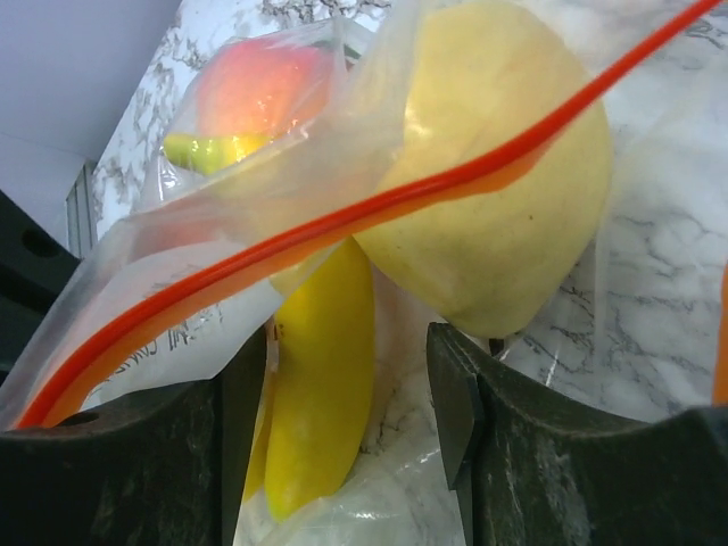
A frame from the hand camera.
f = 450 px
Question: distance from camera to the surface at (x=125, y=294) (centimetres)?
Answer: Approx. 9.7 centimetres.

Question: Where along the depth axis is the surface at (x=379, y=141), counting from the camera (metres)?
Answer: Approx. 0.110 metres.

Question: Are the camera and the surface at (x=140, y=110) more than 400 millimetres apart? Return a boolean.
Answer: True

